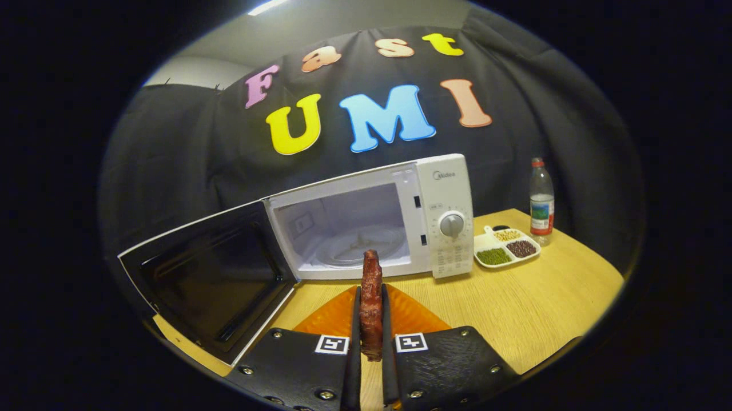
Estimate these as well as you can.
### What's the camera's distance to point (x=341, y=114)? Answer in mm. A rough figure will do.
679

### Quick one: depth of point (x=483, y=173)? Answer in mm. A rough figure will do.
632

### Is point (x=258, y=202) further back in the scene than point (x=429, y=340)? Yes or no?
Yes

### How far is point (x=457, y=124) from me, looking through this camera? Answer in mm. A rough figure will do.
613

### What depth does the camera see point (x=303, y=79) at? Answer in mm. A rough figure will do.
661

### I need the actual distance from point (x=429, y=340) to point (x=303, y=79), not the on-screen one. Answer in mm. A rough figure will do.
1098

